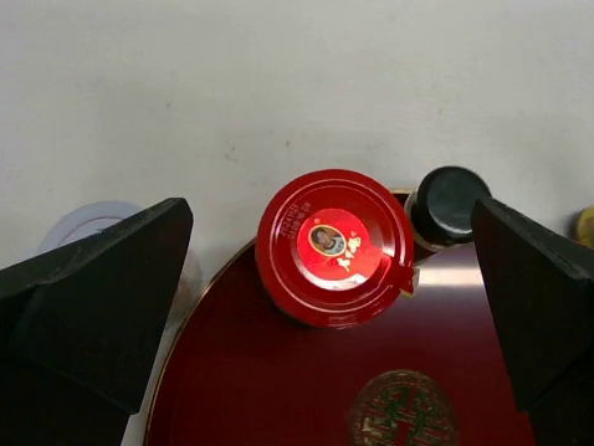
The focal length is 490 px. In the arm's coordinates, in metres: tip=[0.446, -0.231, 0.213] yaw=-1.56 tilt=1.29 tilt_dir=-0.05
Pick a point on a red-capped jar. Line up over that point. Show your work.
Red-capped jar: at (333, 247)
Going straight down, the gripper lands at: (309, 246)
Gap right in the image ≈ 0.010 m
Gap up in the image ≈ 0.000 m
Image right, in the arm's axes = (cos(yaw), sin(yaw)) = (cos(-1.56), sin(-1.56)) = (0.011, -1.000)
Image up, in the arm's axes = (-sin(yaw), cos(yaw)) = (1.000, 0.011)
Move = gap right × image right + gap up × image up = 0.010 × (0.011, -1.000) + 0.000 × (1.000, 0.011) = (0.000, -0.010) m
Target = tip + move = (0.446, -0.231) + (0.000, -0.010) = (0.446, -0.241) m
Length of the move = √(0.000² + (-0.010)²) = 0.010 m
Lined up to begin with (within 0.02 m)? 0.010 < 0.02, so yes
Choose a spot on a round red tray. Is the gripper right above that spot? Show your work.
Round red tray: at (416, 375)
Going straight down, the gripper lands at: (309, 246)
Gap right in the image ≈ 0.088 m
Gap up in the image ≈ -0.053 m
Image right, in the arm's axes = (cos(yaw), sin(yaw)) = (cos(-1.56), sin(-1.56)) = (0.011, -1.000)
Image up, in the arm's axes = (-sin(yaw), cos(yaw)) = (1.000, 0.011)
Move = gap right × image right + gap up × image up = 0.088 × (0.011, -1.000) + (-0.053) × (1.000, 0.011) = (-0.052, -0.089) m
Target = tip + move = (0.446, -0.231) + (-0.052, -0.089) = (0.394, -0.320) m
Length of the move = √((-0.052)² + (-0.089)²) = 0.103 m
Lined up (within 0.02 m)? 0.103 ≥ 0.02, so no
